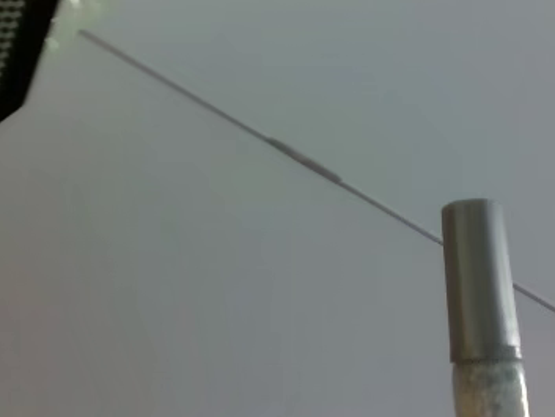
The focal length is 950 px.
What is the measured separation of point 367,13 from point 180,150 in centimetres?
19.6

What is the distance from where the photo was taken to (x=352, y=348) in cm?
48.7

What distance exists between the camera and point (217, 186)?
0.518 metres

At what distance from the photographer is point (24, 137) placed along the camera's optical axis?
492 mm

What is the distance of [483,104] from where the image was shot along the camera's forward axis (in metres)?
0.632

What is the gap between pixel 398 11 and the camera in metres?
0.658

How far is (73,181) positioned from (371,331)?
17.3 cm

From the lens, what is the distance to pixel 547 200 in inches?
23.62

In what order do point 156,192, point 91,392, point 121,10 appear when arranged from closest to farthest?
1. point 91,392
2. point 156,192
3. point 121,10

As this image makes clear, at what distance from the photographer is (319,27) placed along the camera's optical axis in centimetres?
62.1

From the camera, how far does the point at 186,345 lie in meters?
0.457

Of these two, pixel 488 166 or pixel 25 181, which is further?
pixel 488 166

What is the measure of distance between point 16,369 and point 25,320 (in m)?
0.024

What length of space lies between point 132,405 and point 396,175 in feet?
0.727

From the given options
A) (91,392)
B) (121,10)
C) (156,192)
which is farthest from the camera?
(121,10)

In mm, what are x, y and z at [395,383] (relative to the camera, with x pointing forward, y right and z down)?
(485, 60, 88)

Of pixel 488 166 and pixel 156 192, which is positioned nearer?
pixel 156 192

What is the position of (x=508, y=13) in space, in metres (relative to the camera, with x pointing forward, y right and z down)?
(0.702, 0.170, -0.144)

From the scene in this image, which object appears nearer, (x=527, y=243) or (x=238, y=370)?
(x=238, y=370)

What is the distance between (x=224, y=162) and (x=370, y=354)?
132 mm

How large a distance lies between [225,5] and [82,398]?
282mm

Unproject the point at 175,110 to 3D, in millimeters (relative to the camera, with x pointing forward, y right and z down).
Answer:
(538, -58, -55)

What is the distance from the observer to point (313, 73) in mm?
594
